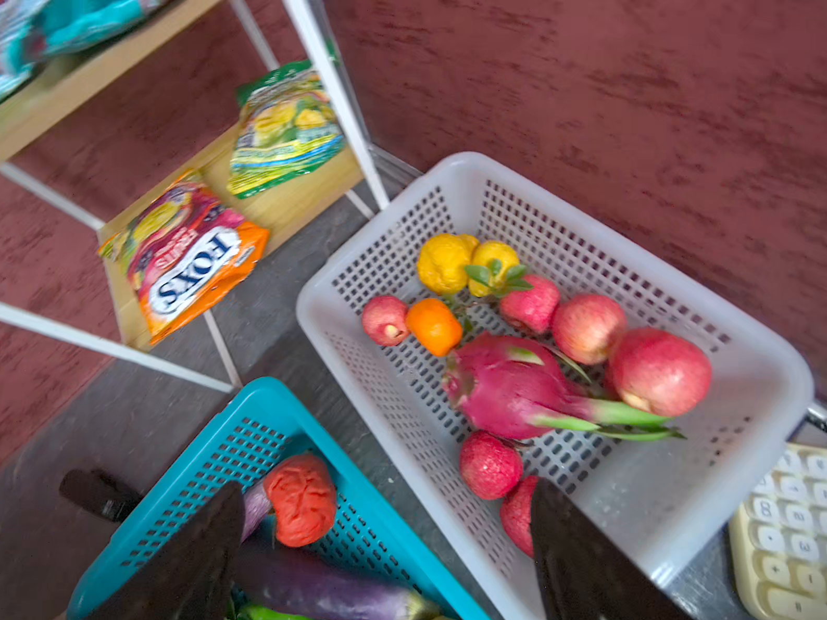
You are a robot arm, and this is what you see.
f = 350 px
If I tell the robot to shift its gripper rightward in the camera frame, will that help it reach the red apple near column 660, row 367? Answer: yes
In the camera image, is it false that the dragon fruit near column 508, row 384 isn't on the red apple's right? Answer: no
In a left-to-right scan of the image, is the white basket near column 660, row 493 met after or before the midpoint? Answer: after
Which half of the photo, left or right, would you crop off to get rid of the part of the white basket near column 660, row 493? Answer: right
